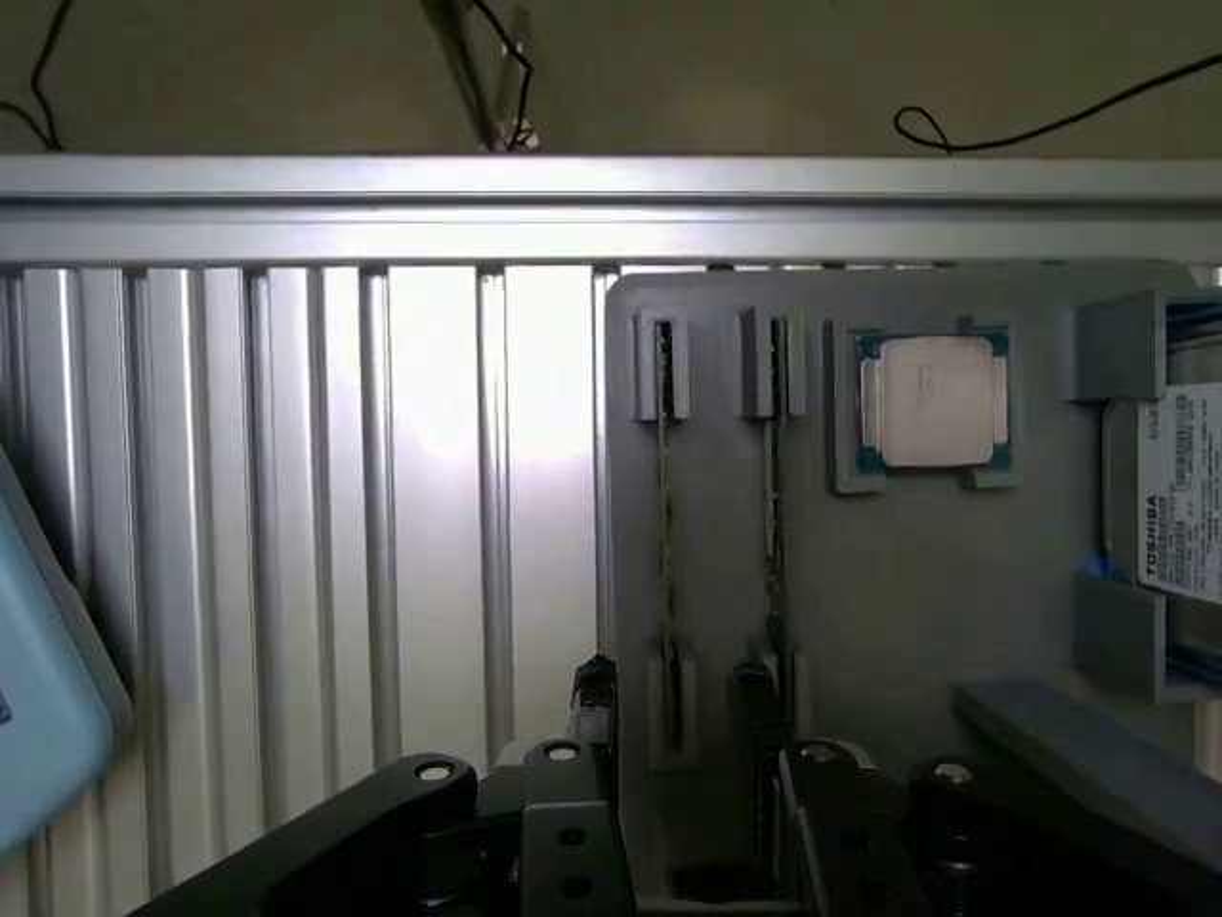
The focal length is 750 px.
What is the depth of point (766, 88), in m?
1.090
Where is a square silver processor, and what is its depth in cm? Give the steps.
Pixel: (936, 400)
Edge pixels: (862, 401), (1007, 401)
Apparent size = 1007 − 862 = 145 px
True size ≈ 4.8 cm
Distance from the camera = focal length × true size / apparent size = 750 × 4.8 / 145 = 24.8 cm
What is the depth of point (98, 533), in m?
0.251
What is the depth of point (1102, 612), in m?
0.245
